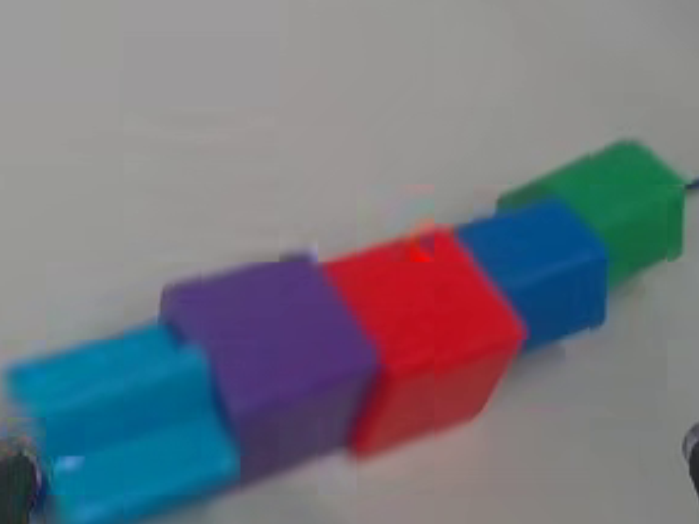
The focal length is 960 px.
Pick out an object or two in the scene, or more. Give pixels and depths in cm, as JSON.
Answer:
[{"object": "coloured blocks", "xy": [341, 350], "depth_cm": 17.1}]

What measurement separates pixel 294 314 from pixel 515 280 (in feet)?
0.151

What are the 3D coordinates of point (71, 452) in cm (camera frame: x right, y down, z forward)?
(-4.7, 3.2, 15.5)

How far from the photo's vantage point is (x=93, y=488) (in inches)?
6.04

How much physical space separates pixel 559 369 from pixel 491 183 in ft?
0.182

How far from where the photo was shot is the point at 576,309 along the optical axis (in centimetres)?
20.4

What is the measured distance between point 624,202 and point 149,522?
0.124m

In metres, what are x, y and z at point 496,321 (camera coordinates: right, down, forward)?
(0.027, 0.012, 0.183)

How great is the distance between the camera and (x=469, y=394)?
7.43 inches

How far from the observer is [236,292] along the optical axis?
0.577ft

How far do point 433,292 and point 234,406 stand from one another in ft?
0.155

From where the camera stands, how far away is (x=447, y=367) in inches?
6.93

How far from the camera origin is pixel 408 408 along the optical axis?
0.593 ft

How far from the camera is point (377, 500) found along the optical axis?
184 millimetres

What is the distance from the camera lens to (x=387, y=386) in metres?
0.173
